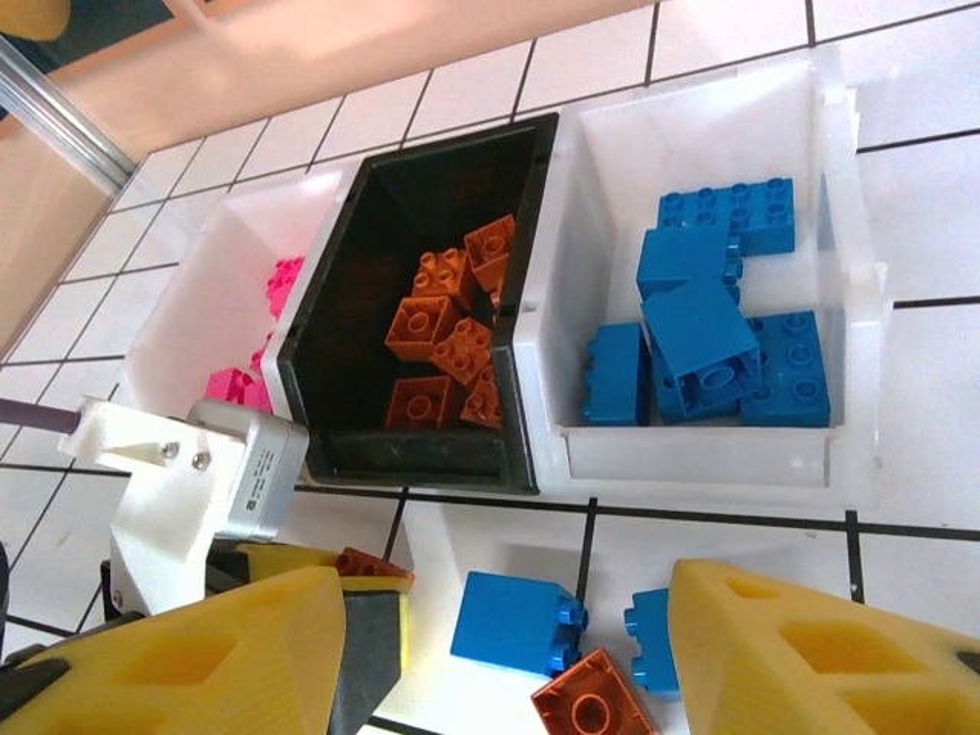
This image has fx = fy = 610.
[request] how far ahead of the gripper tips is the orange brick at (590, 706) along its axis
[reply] 6.7 cm
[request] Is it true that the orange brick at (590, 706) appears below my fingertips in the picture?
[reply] yes
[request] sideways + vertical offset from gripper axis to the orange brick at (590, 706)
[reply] right: 3.3 cm and down: 12.4 cm
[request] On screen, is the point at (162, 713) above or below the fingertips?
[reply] below
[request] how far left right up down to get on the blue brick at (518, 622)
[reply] right: 0.8 cm and down: 10.9 cm
